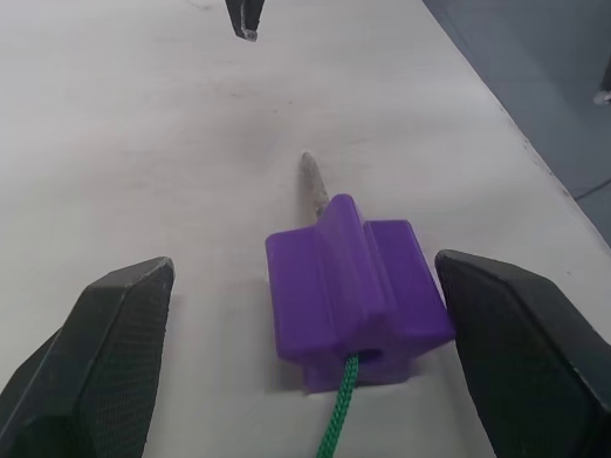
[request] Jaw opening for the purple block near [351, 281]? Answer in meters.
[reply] I'd say 0.033 meters.
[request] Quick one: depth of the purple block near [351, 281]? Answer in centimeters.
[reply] Estimated at 8.0 centimeters.
